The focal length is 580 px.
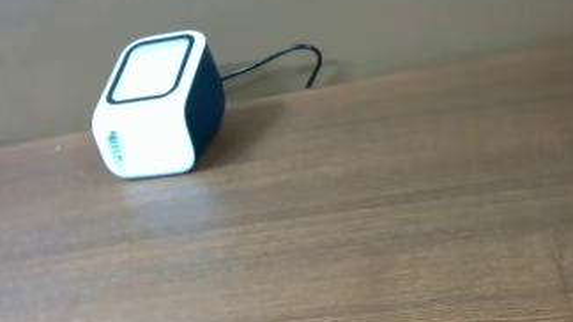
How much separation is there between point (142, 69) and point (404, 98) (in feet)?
0.778

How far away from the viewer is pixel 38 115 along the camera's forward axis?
71.3 cm

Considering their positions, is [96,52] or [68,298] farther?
[96,52]

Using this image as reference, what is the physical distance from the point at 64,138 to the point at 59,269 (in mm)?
266

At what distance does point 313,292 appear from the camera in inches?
13.40

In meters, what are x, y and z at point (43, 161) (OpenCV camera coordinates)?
(-0.244, 0.003, 0.642)

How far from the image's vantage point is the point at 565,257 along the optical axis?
0.299 meters

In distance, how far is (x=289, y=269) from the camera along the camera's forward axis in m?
0.366

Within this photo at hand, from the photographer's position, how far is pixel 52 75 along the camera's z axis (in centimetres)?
68.1

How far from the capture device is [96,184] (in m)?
0.556

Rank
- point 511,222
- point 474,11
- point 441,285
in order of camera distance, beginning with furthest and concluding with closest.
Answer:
point 474,11 > point 511,222 > point 441,285

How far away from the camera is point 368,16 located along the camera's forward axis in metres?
0.580

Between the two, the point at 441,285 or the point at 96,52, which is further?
the point at 96,52

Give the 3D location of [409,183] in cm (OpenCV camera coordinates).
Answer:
(9.0, 1.6, 40.9)

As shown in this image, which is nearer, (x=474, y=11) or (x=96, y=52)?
(x=474, y=11)

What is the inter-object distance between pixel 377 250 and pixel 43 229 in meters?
0.300

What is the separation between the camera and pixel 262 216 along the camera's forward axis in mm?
429

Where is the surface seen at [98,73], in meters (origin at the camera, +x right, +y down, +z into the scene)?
(-0.197, -0.092, 0.669)

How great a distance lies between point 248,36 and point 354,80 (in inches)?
4.61

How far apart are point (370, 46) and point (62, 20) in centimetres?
31.5

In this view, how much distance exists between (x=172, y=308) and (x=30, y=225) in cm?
21.2

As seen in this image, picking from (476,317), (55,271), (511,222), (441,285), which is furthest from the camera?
(55,271)

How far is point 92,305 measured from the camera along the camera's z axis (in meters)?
0.397
